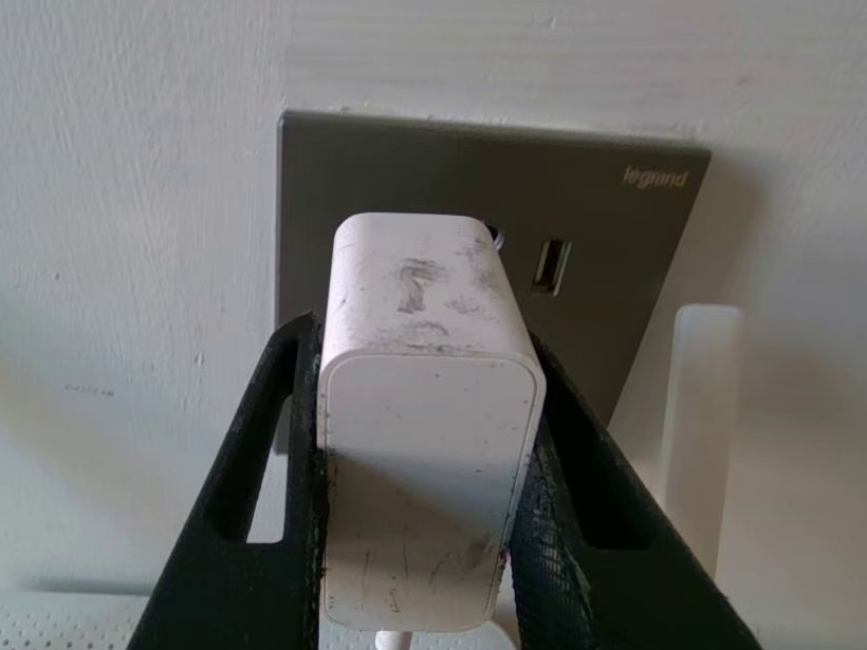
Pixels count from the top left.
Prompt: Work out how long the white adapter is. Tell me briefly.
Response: 7.4 cm or so.

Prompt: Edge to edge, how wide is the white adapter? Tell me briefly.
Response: Looks like 3.1 cm.

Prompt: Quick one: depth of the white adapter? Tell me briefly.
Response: The camera is 9.6 cm from the white adapter.

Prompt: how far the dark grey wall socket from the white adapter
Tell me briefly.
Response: That's roughly 8.1 cm.

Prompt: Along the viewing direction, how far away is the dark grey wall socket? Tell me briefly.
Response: The depth is 15.2 cm.

